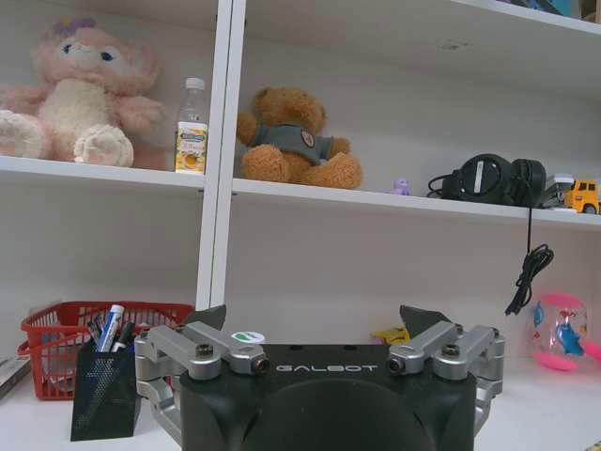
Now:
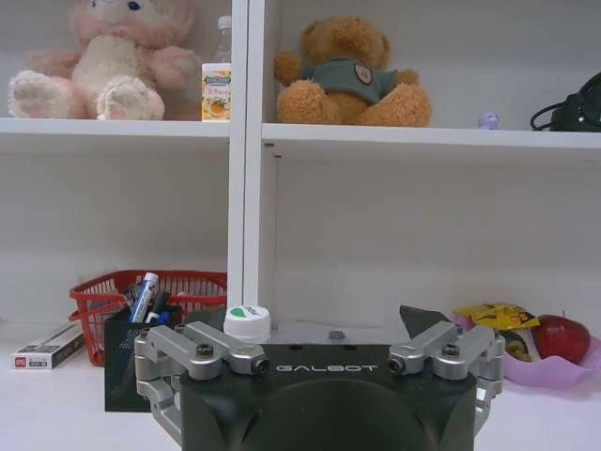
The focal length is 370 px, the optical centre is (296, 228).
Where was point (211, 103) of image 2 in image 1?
[186, 156]
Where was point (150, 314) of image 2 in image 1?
[117, 344]
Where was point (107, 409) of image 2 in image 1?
[73, 438]
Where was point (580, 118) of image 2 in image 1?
[462, 189]
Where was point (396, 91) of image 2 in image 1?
[336, 158]
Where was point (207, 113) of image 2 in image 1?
[180, 163]
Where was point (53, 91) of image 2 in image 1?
[31, 131]
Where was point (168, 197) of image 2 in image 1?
[118, 231]
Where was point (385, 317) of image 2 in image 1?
[315, 341]
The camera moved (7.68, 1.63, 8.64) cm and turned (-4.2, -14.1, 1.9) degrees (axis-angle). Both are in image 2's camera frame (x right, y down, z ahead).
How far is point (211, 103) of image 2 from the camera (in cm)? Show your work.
In image 1: (186, 156)
Lens distortion: small
With the camera's turn undone = (186, 156) rotated by (4.2, 14.1, -1.9) degrees = (276, 133)
Shift in x = 276 - 211 = 65 px
Pixels from centre = 276 - 296 = -20 px
Depth = (focal length × move right - pixels from centre × move ahead) / shift = (370 × 7.68 - (-20) × 8.64) / 65 = (2841.6 - (-172.8)) / 65 = 3014.4 / 65 = 46.4 cm
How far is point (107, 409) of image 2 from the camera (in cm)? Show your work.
In image 1: (73, 438)
Lens distortion: small
With the camera's turn undone = (73, 438) rotated by (4.2, 14.1, -1.9) degrees = (194, 390)
Shift in x = 194 - 107 = 87 px
Pixels from centre = 194 - 296 = -102 px
Depth = (focal length × move right - pixels from centre × move ahead) / shift = (370 × 7.68 - (-102) × 8.64) / 87 = (2841.6 - (-881.28)) / 87 = 3722.88 / 87 = 42.8 cm
